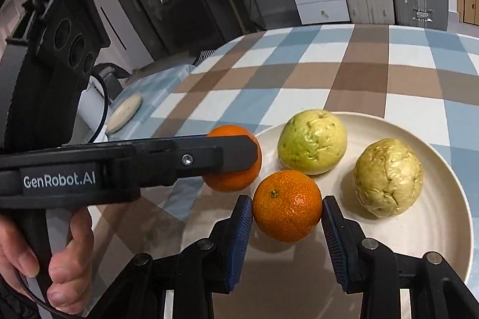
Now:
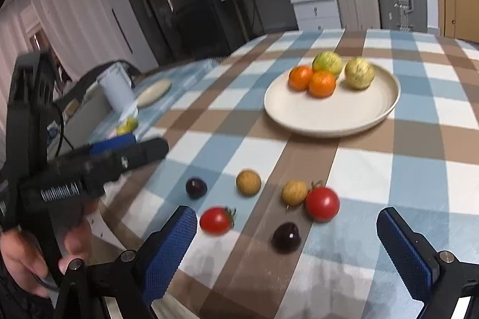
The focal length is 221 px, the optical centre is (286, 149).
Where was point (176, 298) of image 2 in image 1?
out of view
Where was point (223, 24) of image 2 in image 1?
[215, 13]
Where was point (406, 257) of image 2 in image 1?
on the gripper
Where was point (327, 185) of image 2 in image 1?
out of view
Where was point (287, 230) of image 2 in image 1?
out of view
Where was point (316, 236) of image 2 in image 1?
out of view
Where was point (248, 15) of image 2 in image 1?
[244, 0]
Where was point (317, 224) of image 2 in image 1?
out of view
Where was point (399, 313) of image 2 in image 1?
out of view
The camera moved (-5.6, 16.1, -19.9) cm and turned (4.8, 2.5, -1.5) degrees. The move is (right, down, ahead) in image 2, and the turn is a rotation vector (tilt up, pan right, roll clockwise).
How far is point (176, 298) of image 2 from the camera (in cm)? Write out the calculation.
In image 1: out of view, so can't triangulate
Depth ≈ 17.6 cm
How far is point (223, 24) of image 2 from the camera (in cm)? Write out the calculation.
In image 1: (215, 13)
Lens distortion: too large to triangulate
Depth ≈ 204.8 cm
